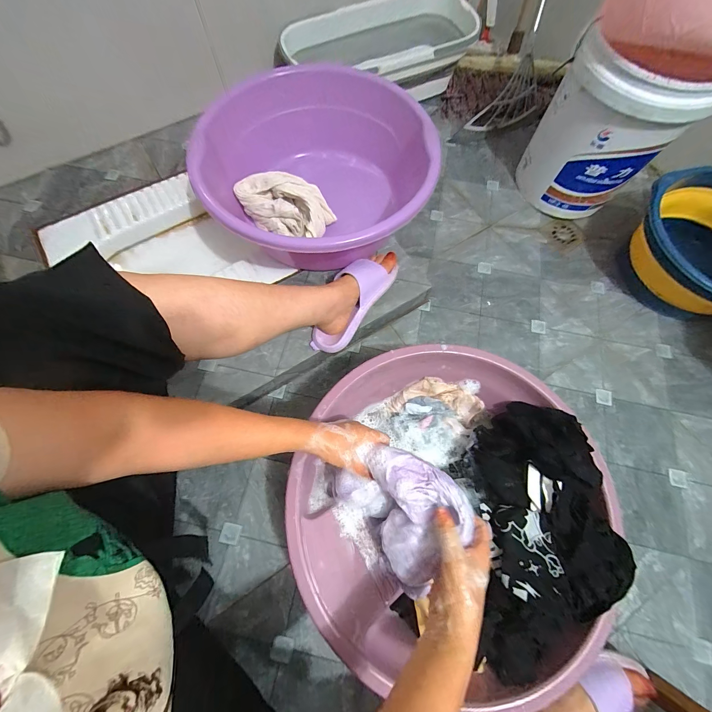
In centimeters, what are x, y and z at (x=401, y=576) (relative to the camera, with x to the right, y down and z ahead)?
(5.9, 28.8, 39.6)

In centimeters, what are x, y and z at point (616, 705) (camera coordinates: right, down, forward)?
(37.3, 50.1, 43.4)

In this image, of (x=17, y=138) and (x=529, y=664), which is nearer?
(x=529, y=664)

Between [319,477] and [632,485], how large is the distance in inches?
24.67

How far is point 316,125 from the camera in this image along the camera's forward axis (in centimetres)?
74.6

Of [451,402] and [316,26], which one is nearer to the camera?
[451,402]

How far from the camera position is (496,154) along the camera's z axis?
91.1 cm

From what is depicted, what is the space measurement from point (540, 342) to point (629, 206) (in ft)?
1.774

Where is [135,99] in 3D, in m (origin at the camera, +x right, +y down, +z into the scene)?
(-0.539, -0.628, 0.741)

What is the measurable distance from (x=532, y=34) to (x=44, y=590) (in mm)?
1327

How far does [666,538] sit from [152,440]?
0.884 meters

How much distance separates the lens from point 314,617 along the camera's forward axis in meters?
0.394

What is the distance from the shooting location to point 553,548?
1.347 ft

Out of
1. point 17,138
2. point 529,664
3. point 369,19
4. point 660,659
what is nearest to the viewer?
point 529,664

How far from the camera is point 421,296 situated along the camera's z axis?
693 millimetres

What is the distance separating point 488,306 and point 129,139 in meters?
1.043

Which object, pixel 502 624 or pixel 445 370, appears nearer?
pixel 502 624

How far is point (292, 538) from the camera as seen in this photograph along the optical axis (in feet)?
1.402

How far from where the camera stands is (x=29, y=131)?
73.6 centimetres

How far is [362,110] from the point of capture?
0.701 m

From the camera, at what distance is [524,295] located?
2.479ft

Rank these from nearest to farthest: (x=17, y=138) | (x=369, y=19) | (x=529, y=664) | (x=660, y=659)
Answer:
(x=529, y=664)
(x=660, y=659)
(x=17, y=138)
(x=369, y=19)

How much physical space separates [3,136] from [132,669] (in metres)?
1.118
